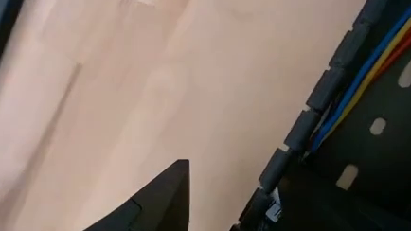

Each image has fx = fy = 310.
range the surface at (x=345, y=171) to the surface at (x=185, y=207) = 6.5 cm
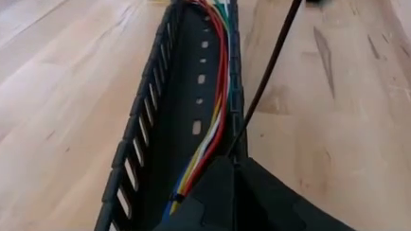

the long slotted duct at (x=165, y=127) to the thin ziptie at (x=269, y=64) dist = 8.8 cm
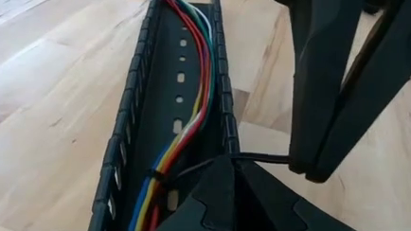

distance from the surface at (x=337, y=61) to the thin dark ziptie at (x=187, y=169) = 9.8 cm
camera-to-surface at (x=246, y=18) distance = 31.1 cm
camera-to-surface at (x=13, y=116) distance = 18.6 cm
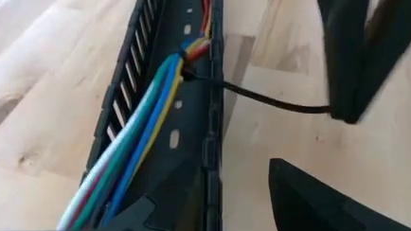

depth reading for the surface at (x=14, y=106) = 19.3 cm
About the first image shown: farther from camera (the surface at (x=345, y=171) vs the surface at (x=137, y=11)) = The surface at (x=137, y=11)
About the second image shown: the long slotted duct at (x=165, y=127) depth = 18.5 cm
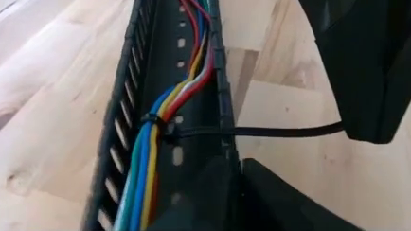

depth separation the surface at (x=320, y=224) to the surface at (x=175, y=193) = 7.5 cm
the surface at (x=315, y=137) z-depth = 16.8 cm
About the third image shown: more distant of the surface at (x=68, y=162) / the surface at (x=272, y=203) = The surface at (x=68, y=162)
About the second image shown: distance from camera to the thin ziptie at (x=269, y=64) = 21.7 cm
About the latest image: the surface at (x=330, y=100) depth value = 18.7 cm
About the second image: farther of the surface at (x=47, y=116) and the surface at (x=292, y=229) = The surface at (x=47, y=116)
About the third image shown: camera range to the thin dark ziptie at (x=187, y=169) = 15.7 cm
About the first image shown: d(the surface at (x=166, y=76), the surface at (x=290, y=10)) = 6.7 cm
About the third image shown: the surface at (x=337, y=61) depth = 8.1 cm
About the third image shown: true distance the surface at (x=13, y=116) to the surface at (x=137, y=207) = 10.6 cm
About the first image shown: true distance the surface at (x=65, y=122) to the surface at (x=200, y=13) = 9.7 cm
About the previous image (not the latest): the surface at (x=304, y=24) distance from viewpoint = 23.7 cm
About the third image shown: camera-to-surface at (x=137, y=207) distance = 13.9 cm
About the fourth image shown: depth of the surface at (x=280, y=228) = 9.2 cm
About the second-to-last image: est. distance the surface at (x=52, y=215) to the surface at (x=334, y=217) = 13.4 cm
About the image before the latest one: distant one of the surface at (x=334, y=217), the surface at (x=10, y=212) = The surface at (x=10, y=212)
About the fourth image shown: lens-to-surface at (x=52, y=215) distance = 14.7 cm
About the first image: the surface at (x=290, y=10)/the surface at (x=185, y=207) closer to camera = The surface at (x=185, y=207)
